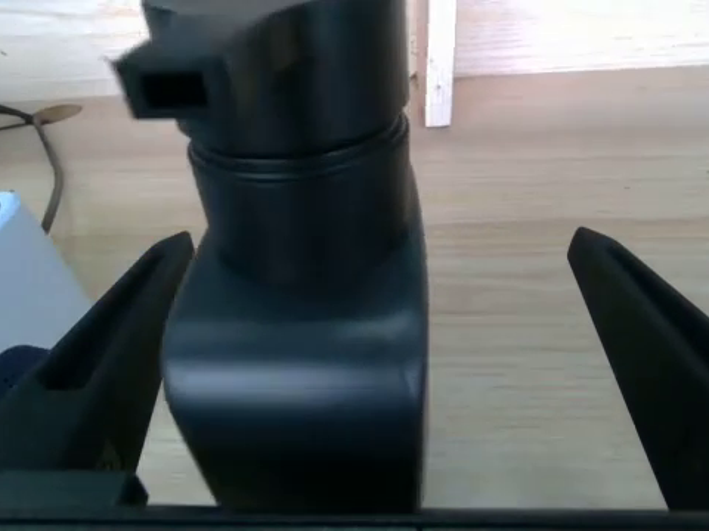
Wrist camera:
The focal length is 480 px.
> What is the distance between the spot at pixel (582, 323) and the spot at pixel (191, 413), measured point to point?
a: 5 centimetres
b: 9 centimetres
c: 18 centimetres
c
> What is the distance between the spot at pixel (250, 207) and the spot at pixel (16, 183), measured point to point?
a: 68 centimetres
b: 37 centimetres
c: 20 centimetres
b
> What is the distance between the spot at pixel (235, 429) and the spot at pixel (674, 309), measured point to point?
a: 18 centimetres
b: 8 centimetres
b
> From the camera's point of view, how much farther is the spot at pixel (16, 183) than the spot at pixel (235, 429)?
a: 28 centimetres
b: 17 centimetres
a
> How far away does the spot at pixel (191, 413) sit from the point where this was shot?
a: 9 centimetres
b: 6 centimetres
b
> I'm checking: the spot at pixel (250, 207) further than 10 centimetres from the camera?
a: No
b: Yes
a
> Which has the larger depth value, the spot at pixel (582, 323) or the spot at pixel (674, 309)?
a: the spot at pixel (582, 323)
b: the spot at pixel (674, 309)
a
